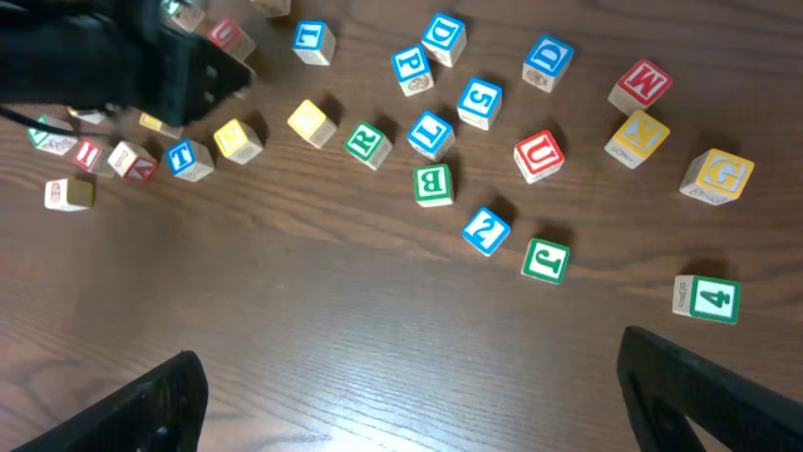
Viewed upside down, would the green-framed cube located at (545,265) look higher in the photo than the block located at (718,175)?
yes
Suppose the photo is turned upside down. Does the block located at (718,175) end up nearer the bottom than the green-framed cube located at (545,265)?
yes
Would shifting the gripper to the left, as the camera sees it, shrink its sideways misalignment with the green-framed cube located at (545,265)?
no
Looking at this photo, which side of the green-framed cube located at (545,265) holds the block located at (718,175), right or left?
right
